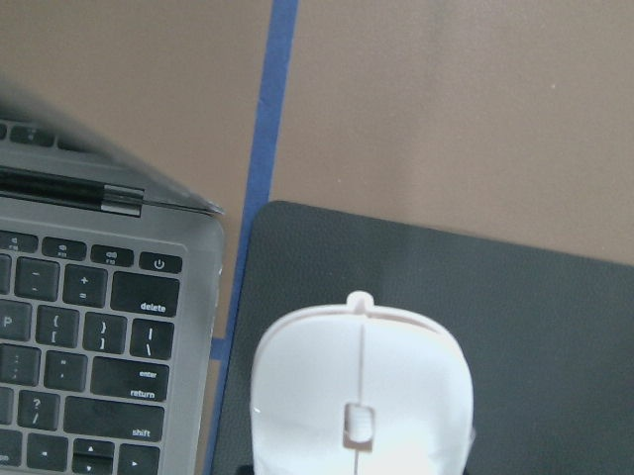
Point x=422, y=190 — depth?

Roughly 18.8 cm.

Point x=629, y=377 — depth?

Roughly 20.5 cm.

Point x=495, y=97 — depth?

Roughly 18.3 cm.

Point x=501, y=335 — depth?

Roughly 19.9 cm.

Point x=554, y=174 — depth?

Roughly 18.9 cm.

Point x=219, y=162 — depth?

Roughly 18.4 cm.

